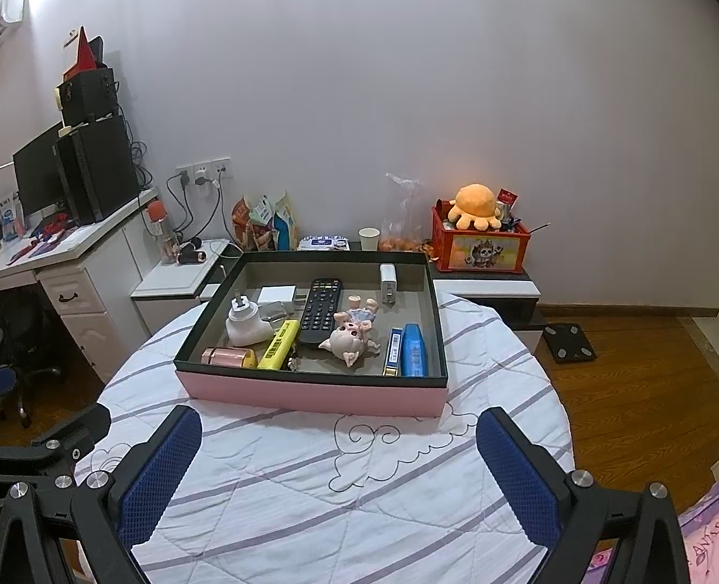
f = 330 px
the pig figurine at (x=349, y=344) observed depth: 0.355 metres
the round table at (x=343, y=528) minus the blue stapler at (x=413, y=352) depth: -0.144 metres
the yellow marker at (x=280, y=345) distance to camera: 0.362 metres
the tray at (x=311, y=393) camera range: 0.305 metres
